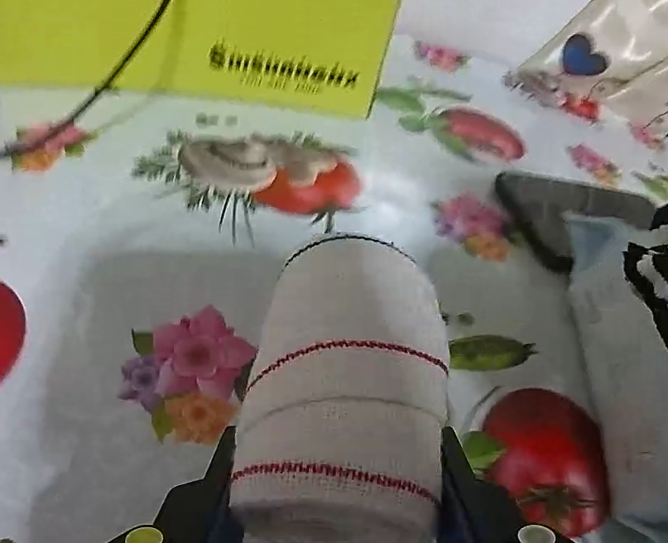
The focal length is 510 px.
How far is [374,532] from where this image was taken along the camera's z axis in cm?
8.8

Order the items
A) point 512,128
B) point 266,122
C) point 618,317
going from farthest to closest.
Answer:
1. point 512,128
2. point 266,122
3. point 618,317

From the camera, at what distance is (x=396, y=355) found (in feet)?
0.341

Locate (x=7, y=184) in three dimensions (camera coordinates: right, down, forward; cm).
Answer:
(-16.9, -4.9, 22.3)

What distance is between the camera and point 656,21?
1.209 feet

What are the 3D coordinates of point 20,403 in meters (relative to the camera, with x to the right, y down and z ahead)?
(-0.111, 0.044, 0.150)

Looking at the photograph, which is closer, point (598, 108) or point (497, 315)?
point (497, 315)

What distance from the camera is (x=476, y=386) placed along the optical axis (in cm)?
19.7

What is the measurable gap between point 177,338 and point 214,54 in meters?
0.193

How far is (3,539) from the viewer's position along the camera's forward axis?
0.386 ft

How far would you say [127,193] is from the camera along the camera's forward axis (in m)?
0.234

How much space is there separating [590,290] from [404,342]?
147mm

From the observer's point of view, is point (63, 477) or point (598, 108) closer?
point (63, 477)

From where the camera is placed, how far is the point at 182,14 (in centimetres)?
26.9

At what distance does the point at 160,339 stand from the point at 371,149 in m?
0.179

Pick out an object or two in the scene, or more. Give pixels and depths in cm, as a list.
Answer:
- bandage roll [346, 386]: 9.6 cm

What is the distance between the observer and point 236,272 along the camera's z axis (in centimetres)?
21.2

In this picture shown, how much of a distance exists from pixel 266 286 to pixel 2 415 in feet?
0.384
